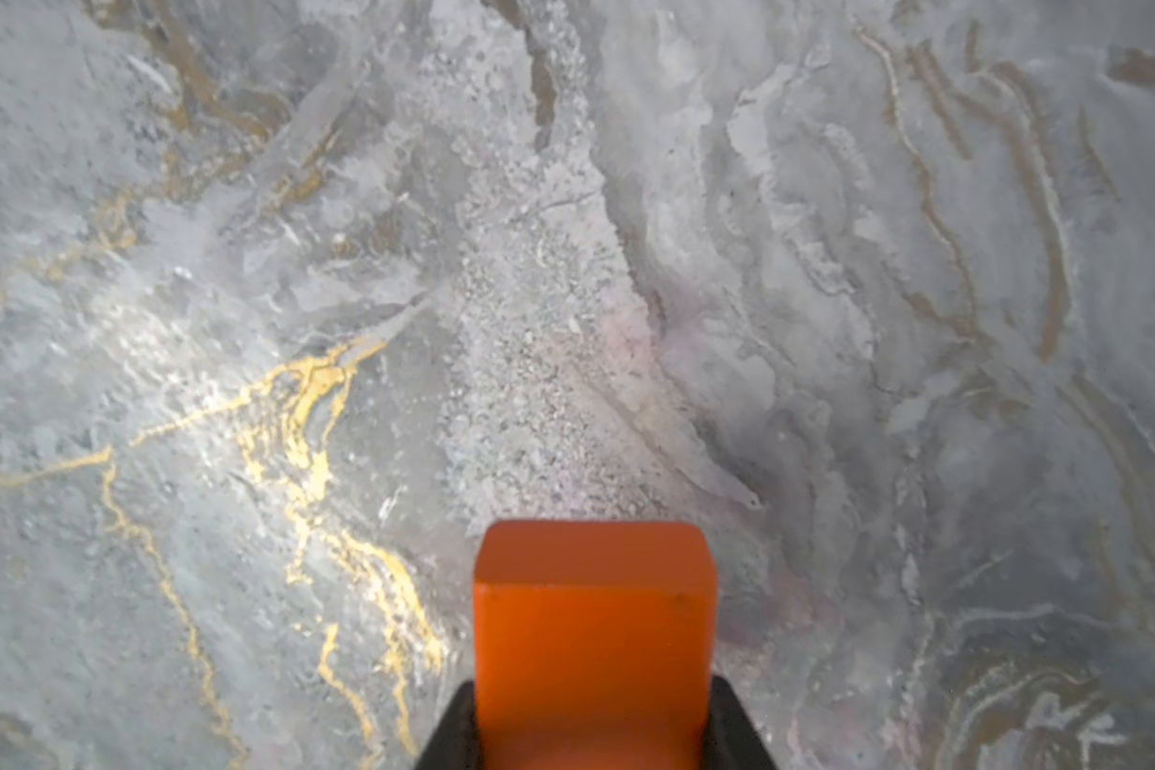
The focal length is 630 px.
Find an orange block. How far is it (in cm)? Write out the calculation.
Location: (595, 597)
Edges: (478, 728), (703, 728)
Span in pixels = 703 - 478 = 225 px
Physical span: about 2.7 cm
Distance from the camera = focal length * physical span / span in pixels = 630 * 2.7 / 225 = 7.6 cm
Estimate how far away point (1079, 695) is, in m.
0.133
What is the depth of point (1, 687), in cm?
14.0
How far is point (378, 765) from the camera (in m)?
0.139
